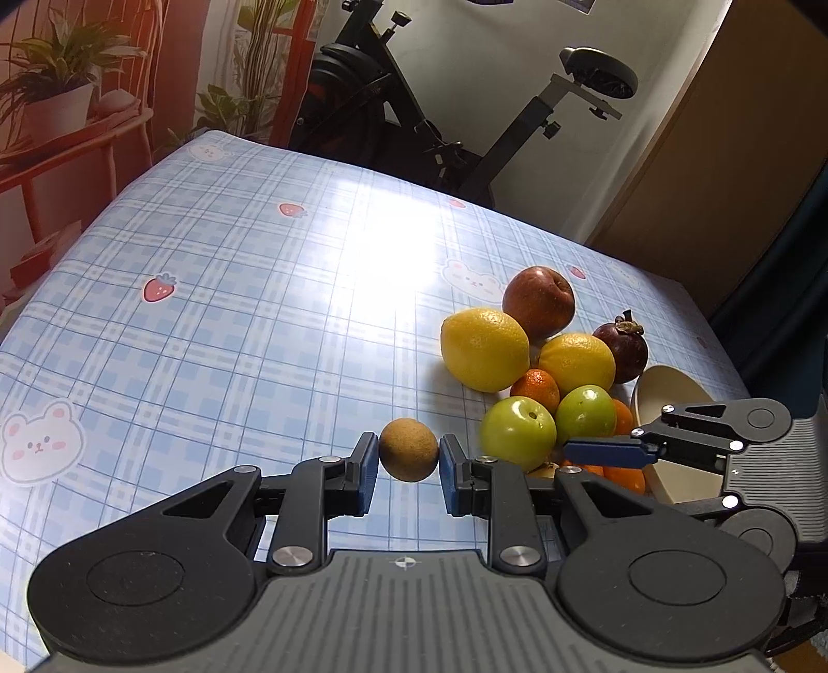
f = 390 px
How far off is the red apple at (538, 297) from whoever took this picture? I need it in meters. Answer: 0.289m
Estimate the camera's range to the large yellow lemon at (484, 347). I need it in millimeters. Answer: 237mm
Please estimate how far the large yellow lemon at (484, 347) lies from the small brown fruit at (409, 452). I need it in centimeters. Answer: 11.4cm
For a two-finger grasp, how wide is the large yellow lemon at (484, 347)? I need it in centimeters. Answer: 5.8cm
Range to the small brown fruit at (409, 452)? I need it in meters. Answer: 0.140m
